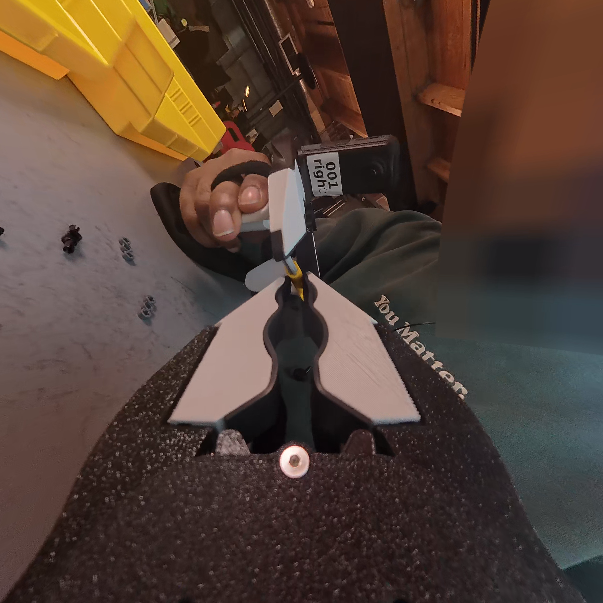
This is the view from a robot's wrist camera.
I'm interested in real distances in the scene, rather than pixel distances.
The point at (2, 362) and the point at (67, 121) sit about 255 mm from each other.
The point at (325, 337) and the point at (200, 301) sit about 197 mm from each other.
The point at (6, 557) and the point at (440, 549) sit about 126 mm from each other.
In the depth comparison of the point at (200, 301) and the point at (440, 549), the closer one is the point at (440, 549).
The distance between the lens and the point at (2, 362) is 103 mm.
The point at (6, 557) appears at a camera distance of 78 mm.
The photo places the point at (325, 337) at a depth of 93 mm.
